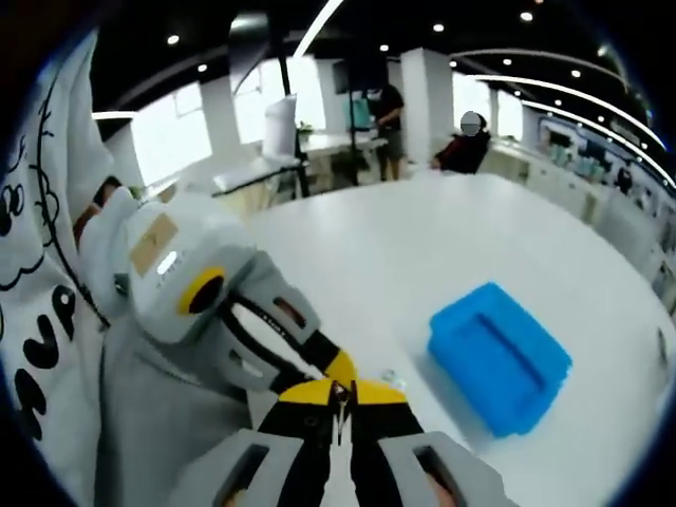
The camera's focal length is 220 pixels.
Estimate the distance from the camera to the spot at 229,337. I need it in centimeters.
Depth: 12.4 centimetres.
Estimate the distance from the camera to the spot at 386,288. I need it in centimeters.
Depth: 34.4 centimetres.
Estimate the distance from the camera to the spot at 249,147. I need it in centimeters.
Depth: 352.2 centimetres.
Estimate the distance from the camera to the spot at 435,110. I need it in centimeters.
Depth: 292.0 centimetres.
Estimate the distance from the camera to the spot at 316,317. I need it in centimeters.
Depth: 14.5 centimetres.
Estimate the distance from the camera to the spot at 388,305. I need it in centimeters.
Depth: 31.7 centimetres.
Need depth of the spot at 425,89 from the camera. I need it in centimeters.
It's 265.4 centimetres away.
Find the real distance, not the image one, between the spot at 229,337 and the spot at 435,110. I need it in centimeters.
That's roughly 431.6 centimetres.
